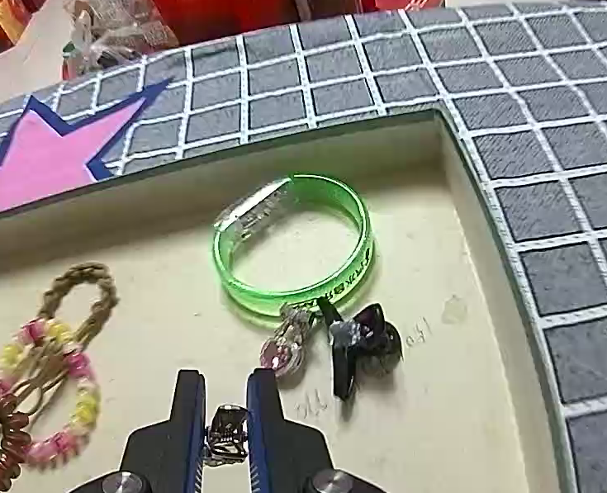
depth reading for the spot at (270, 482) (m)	0.082
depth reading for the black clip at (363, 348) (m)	0.188
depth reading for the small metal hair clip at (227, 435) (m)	0.134
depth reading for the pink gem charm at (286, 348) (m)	0.199
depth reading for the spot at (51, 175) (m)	0.333
